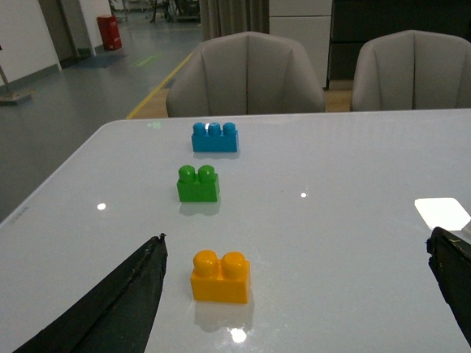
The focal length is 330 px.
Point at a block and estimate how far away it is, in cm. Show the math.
Location: (219, 280)
Opposite edges: (192, 274), (249, 278)
Span in the image = sqrt((249 - 192)**2 + (278 - 274)**2) = 57 px
True span ~ 6.4 cm
Distance from the camera = focal length * true span / span in the image = 330 * 6.4 / 57 = 37.1 cm
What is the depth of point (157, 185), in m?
0.601
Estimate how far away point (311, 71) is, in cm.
99.0
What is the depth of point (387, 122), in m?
0.842
